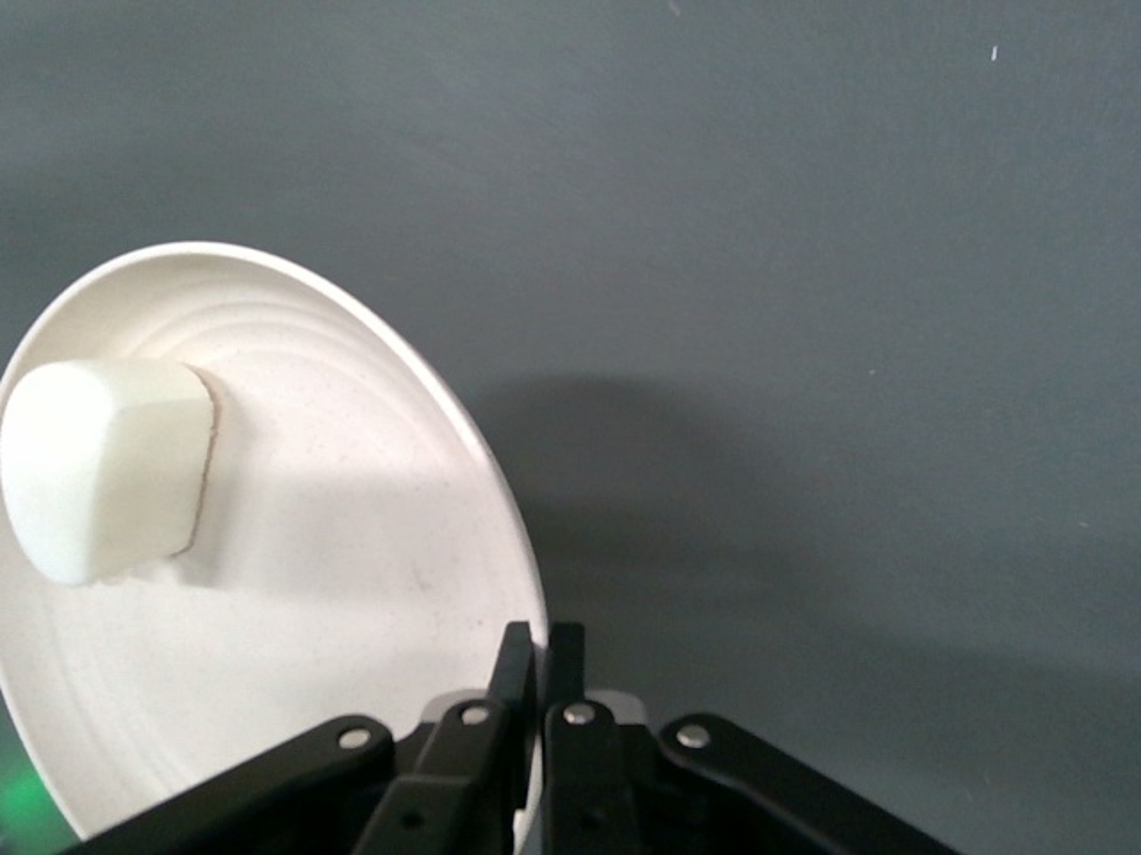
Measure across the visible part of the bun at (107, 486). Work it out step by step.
Actual span ≈ 5.8 cm
Edges: (107, 360), (107, 578)
Span in the image = 578 − 360 = 218 px
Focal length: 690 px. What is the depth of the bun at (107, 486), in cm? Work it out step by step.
Distance = focal length × actual span / span in the image = 690 × 5.8 / 218 = 18.4 cm
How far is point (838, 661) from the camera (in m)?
0.276
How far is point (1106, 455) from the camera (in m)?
0.236
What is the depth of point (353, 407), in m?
0.179
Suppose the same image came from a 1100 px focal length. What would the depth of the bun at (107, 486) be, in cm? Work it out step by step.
Distance = focal length × actual span / span in the image = 1100 × 5.8 / 218 = 29.3 cm
